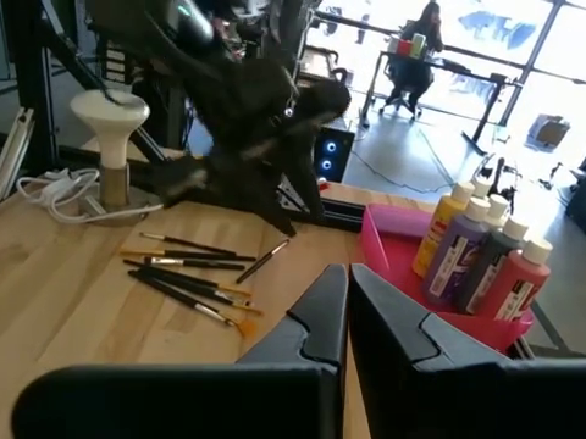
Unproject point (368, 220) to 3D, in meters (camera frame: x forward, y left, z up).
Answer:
(0.631, -0.121, -0.001)

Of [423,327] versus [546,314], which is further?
[546,314]

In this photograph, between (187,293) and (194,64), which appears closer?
(194,64)

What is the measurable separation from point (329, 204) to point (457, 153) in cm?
369.4

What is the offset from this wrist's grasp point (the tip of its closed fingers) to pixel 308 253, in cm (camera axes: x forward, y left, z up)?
(51.7, -0.8, -3.5)

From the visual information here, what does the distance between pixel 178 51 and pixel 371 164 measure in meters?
3.086

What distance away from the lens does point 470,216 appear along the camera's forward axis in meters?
0.509

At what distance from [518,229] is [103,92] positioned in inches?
22.57

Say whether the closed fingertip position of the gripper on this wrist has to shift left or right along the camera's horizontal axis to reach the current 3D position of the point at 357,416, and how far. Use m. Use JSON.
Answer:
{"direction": "right", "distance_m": 0.048}

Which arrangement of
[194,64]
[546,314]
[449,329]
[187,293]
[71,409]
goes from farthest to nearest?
1. [546,314]
2. [187,293]
3. [194,64]
4. [449,329]
5. [71,409]

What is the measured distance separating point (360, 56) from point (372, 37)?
0.227m

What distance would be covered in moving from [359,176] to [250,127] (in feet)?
8.991

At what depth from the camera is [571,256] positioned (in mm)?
2605

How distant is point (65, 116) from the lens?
66.6 cm

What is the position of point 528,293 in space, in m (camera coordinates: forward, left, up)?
(0.451, -0.278, -0.087)

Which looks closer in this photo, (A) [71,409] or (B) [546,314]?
(A) [71,409]

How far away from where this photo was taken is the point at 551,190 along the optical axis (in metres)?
3.648

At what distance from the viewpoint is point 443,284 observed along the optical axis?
54.8cm

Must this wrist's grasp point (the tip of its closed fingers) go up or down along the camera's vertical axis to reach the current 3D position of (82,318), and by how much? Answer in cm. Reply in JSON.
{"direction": "down", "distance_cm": 9.0}

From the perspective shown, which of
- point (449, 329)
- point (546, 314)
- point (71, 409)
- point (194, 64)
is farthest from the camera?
point (546, 314)

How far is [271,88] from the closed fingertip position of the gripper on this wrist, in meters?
0.217

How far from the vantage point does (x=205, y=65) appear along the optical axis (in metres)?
0.310

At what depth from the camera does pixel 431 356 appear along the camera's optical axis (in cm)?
5.9

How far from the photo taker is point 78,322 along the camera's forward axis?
1.432 ft

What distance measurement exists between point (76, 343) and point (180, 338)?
100 millimetres

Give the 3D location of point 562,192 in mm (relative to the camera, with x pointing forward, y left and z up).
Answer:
(3520, -2509, 256)

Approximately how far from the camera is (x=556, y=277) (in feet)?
7.652
